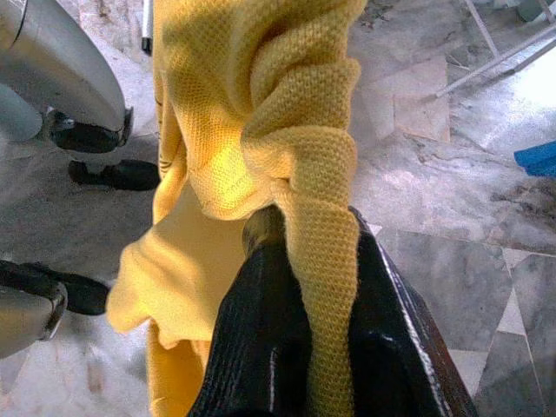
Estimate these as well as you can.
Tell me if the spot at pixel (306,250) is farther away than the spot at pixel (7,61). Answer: no
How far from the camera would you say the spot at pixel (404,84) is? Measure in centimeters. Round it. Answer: 102 centimetres
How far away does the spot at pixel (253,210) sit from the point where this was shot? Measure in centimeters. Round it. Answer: 9 centimetres
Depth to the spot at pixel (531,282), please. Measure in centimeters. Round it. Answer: 98 centimetres
